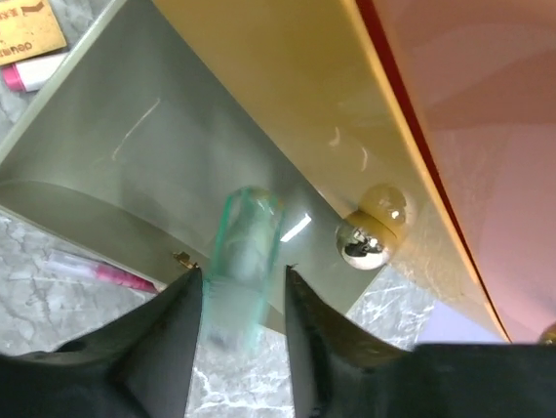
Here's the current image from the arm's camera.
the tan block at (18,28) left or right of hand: left
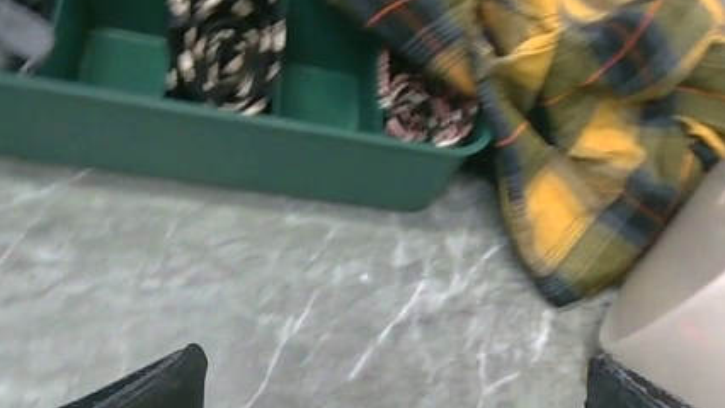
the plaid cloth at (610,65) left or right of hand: right
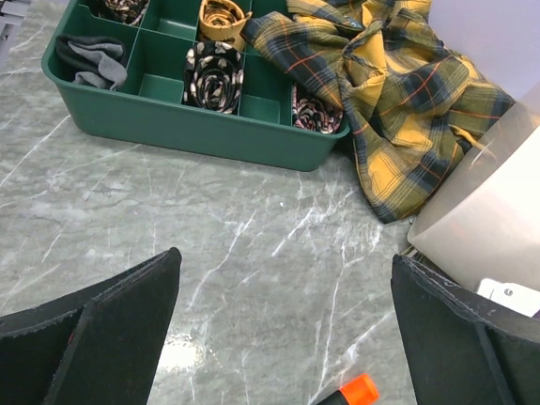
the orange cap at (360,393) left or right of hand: right
